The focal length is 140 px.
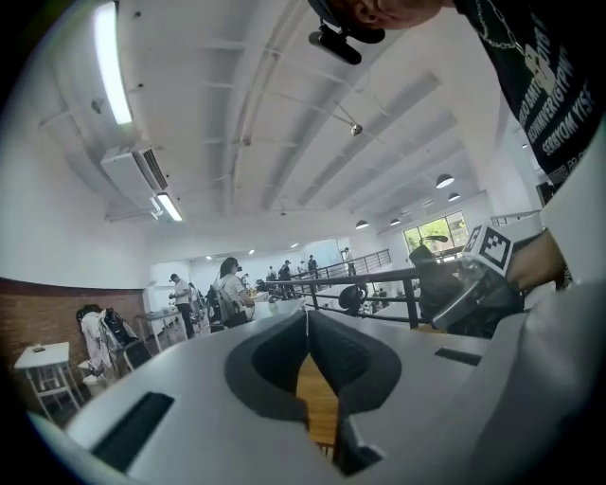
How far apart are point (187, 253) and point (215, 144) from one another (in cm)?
312.3

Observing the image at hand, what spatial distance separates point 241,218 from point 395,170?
17.015 feet

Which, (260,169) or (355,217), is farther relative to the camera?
(355,217)

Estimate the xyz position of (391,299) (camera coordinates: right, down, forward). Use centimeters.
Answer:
(70.3, 46.7, 99.1)

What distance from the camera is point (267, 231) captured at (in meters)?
4.561

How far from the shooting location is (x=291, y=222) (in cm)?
492.2

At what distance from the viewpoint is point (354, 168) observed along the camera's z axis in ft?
11.999

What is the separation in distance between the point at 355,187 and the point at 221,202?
13.883 feet

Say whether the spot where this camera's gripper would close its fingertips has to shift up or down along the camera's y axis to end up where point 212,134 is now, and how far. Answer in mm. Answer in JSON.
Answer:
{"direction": "up", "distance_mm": 1678}

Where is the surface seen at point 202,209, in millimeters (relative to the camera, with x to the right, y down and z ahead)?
(-2863, -895, 3514)

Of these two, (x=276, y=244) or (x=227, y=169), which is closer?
(x=227, y=169)

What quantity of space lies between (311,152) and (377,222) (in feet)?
16.892

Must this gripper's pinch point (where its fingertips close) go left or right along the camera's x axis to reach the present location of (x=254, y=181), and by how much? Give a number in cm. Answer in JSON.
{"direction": "left", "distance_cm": 120.8}

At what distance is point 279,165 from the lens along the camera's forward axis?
2.968 m

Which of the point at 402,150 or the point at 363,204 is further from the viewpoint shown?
the point at 363,204

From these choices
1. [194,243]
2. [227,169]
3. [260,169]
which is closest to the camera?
[227,169]

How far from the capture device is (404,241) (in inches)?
226.26

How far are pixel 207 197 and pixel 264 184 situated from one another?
149.2 cm

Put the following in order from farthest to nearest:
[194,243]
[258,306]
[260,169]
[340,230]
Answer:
[340,230] > [194,243] > [260,169] > [258,306]

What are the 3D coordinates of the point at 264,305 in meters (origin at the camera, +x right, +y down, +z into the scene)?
(-0.565, 0.939, 1.950)

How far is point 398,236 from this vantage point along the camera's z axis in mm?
5962

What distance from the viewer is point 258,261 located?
471.1 cm

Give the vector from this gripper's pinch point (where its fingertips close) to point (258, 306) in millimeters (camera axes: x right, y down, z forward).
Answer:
(-660, 905, 1838)

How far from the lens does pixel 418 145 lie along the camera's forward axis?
2.809m

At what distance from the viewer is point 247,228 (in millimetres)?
4308

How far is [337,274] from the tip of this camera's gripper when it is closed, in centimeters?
582.4

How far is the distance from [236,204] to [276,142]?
86.55 inches
